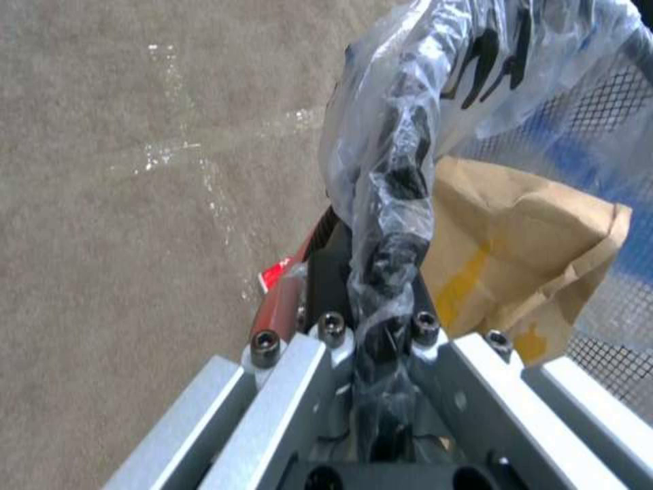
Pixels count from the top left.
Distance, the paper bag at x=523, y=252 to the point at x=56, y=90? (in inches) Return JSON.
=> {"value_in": 26.4}
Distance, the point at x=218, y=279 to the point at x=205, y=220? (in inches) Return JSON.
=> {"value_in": 3.2}
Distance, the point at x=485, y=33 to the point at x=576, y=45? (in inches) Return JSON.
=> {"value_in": 1.9}
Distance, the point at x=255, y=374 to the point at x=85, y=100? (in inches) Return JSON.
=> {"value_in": 24.5}
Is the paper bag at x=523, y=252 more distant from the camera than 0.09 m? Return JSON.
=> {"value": true}
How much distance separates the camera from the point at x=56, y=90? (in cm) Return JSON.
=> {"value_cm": 52.8}
